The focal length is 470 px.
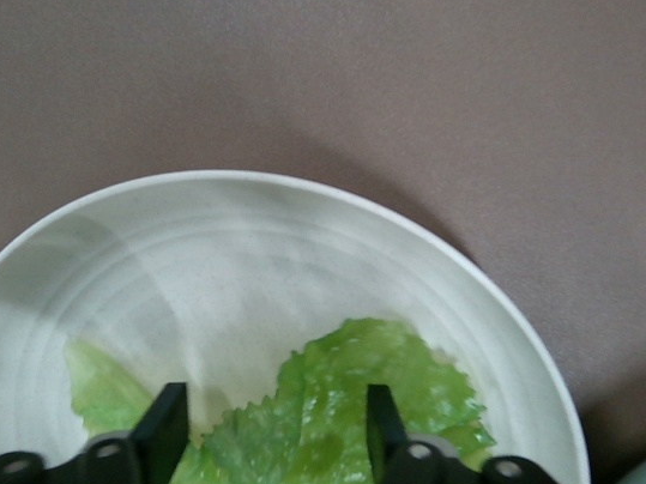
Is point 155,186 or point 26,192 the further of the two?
point 26,192

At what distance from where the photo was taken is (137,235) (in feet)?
0.51

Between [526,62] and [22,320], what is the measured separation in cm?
18.9

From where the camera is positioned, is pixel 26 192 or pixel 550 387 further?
pixel 26 192

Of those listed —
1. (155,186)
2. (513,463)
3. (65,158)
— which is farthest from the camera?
(65,158)

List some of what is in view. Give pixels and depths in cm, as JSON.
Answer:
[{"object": "lettuce", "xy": [331, 428], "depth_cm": 15.7}, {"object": "plate", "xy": [277, 180], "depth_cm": 14.2}]

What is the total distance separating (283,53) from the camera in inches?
5.96

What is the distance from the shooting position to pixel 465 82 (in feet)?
0.49

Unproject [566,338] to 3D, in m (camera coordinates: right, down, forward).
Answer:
(0.086, 0.034, 0.166)

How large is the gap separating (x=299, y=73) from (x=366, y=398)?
112 mm

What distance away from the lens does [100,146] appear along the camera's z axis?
163mm

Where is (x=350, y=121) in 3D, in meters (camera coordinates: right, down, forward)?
(0.009, -0.040, 0.155)

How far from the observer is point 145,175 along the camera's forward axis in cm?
16.4

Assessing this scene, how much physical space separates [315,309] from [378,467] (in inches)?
2.16

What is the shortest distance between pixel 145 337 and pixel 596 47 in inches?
7.01

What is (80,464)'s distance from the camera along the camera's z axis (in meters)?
0.11

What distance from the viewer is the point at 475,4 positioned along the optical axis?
144 mm

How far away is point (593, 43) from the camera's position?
0.14 m
